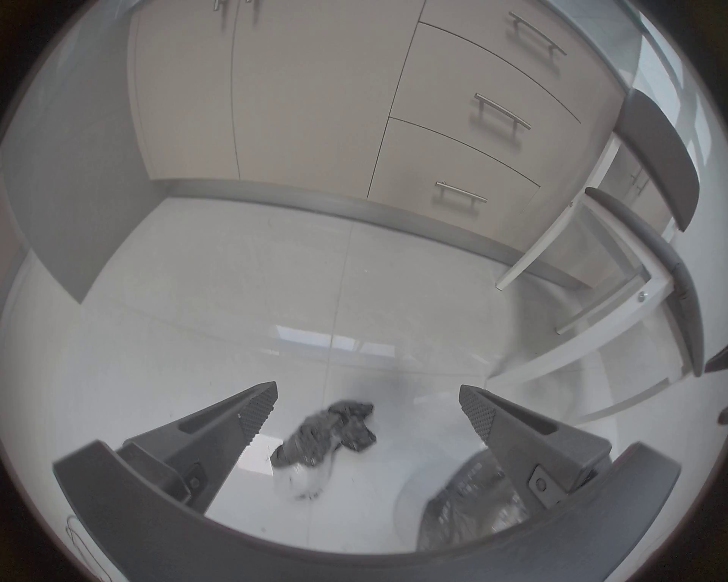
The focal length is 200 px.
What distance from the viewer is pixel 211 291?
15.07 inches

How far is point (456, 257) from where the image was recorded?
646 millimetres

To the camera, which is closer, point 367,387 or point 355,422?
point 355,422

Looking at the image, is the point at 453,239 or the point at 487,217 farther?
the point at 453,239

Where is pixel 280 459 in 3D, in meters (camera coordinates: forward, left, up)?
(0.201, 0.113, -0.230)

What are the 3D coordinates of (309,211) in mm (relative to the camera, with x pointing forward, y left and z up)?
(612, 178, 260)

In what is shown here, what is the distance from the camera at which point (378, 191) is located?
0.491m

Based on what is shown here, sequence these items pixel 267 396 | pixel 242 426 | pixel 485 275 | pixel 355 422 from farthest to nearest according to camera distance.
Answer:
pixel 485 275
pixel 355 422
pixel 267 396
pixel 242 426

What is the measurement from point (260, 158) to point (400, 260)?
48.2 cm

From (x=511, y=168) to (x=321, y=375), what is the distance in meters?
0.663

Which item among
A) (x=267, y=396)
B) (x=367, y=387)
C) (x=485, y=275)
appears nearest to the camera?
(x=267, y=396)

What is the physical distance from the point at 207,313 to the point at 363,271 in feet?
1.253

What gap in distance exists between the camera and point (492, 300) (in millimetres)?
561

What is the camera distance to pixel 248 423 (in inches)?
2.54

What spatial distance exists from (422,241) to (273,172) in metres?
0.508

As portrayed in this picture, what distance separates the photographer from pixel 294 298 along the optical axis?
1.389 feet

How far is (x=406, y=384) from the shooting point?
0.365 meters

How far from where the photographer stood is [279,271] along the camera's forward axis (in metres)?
0.456

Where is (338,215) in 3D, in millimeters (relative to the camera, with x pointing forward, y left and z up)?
(630, 83, 250)

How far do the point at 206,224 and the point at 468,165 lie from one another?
2.495 ft

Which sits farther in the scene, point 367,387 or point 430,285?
point 430,285

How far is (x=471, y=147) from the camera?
14.33 inches

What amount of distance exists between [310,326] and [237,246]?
1.024 feet
